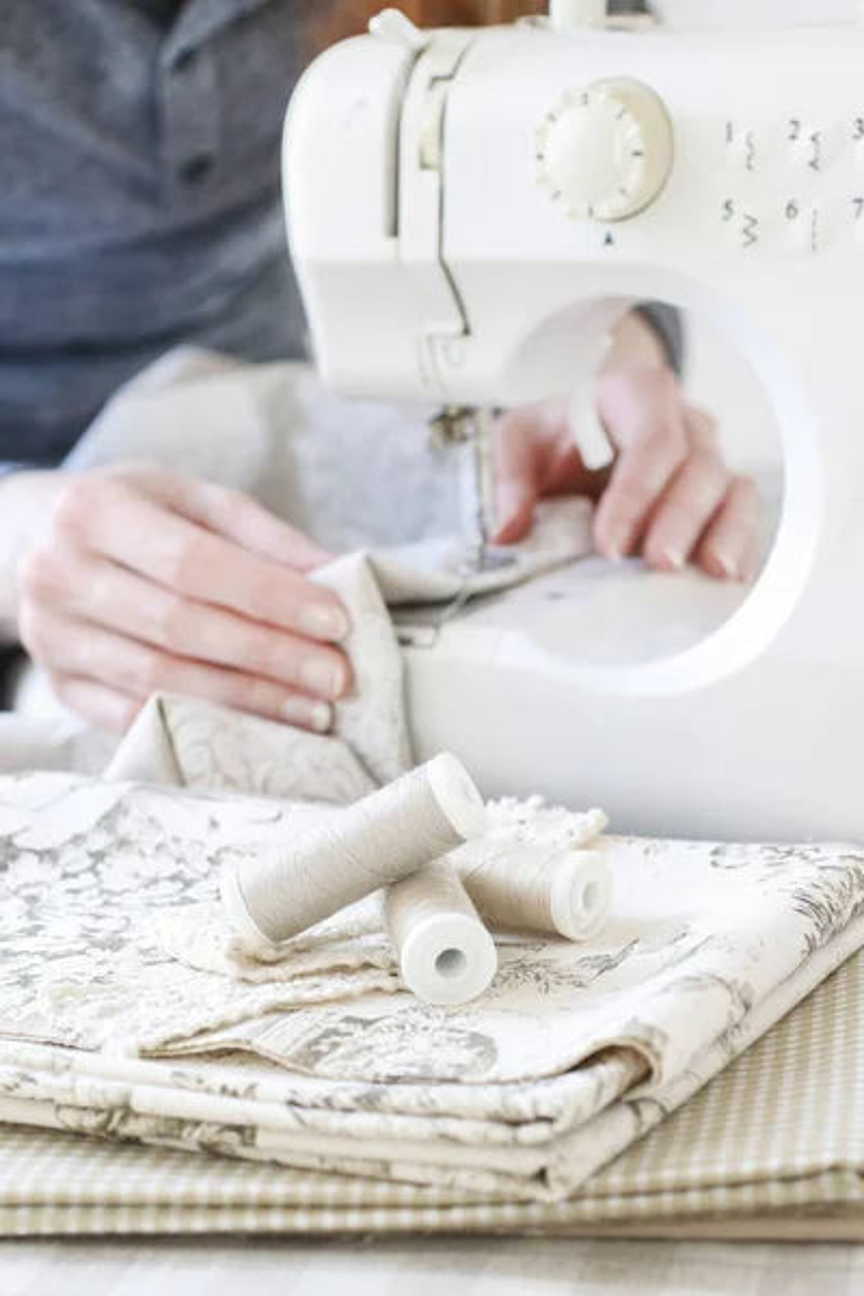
how far apart pixel (808, 783) and the thread spool seen at (357, 852)
Give it in centimetres. 16.9
Is the thread spool seen at (357, 852) at less than 100 centimeters from the camera? Yes or no? yes
I'm checking: the sewing machine dial further than 41 centimeters from the camera? Yes or no? yes
In this picture, how far from the camera is pixel (521, 57)? Give it in centimetres. 79.1
How far from the camera would you say pixel (808, 783) is? Give it in centimetres. 78.8
Please tell me the depth of pixel (426, 72) as seen from the camera. Give it in centimetres. 80.0
How far does the camera sit from pixel (716, 599)? Give it in centimetres. 86.4
